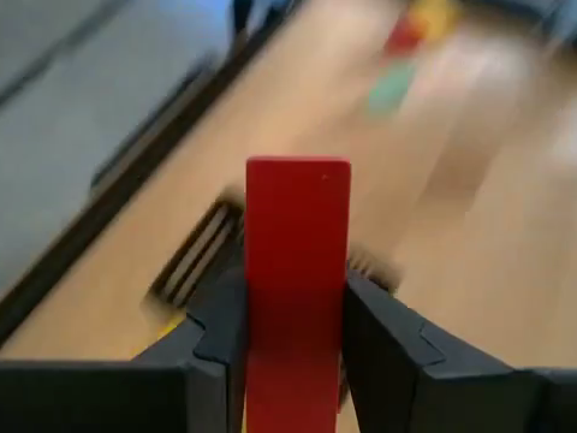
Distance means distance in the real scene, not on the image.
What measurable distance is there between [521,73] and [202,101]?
0.38 meters

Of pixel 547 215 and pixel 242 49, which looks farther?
pixel 242 49

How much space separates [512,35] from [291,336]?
1.904 feet

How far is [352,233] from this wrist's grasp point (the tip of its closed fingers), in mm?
273

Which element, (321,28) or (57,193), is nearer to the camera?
(321,28)

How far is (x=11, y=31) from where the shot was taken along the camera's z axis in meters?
1.50

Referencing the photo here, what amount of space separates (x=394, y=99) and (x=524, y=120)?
0.474ft

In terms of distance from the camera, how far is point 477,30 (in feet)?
1.73

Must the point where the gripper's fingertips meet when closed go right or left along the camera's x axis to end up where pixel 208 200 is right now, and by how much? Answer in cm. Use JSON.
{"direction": "left", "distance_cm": 8.2}

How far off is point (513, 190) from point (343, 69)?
0.762 ft

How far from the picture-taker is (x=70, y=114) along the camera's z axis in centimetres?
130.8

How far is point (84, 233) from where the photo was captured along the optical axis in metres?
0.34

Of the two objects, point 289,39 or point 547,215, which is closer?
point 547,215

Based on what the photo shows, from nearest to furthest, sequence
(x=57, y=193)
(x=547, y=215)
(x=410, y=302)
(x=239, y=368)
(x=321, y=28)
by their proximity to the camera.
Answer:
(x=239, y=368), (x=410, y=302), (x=547, y=215), (x=321, y=28), (x=57, y=193)

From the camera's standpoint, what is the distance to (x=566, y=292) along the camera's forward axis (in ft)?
1.19

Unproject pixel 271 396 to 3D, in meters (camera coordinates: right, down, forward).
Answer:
(-0.005, 0.046, 0.098)

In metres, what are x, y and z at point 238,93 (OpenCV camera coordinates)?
(-0.059, -0.143, 0.449)

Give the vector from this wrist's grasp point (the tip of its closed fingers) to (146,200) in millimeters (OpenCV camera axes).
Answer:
(-144, -36, 268)

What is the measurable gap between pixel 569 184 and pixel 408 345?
0.44 meters

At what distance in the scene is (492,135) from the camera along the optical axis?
0.44m

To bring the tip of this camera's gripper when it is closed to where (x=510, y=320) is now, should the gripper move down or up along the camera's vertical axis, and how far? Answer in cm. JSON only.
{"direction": "down", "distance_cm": 7.0}

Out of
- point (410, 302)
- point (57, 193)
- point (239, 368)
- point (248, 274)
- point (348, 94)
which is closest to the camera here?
point (239, 368)

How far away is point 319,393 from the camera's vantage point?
9.8 cm

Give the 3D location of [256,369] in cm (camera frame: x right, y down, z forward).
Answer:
(-0.8, 3.8, 9.6)

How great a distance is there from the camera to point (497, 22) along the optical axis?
536 mm

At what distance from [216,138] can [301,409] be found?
35.4 cm

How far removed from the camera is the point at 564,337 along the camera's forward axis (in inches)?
13.57
